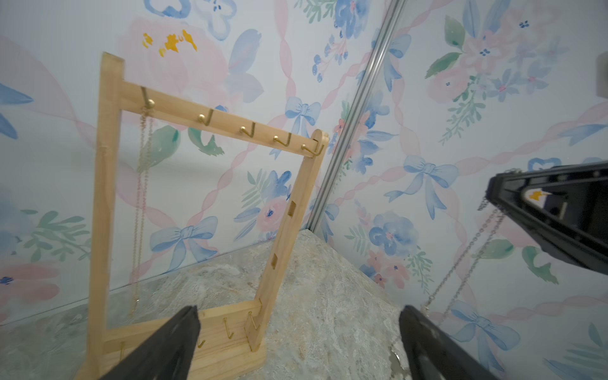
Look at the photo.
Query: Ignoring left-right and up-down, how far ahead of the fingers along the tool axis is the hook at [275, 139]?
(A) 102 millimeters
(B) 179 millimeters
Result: B
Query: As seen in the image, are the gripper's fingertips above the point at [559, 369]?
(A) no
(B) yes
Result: B
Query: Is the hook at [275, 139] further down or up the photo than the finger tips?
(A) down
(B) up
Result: B
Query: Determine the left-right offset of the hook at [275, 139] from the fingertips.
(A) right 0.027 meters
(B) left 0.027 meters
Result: B
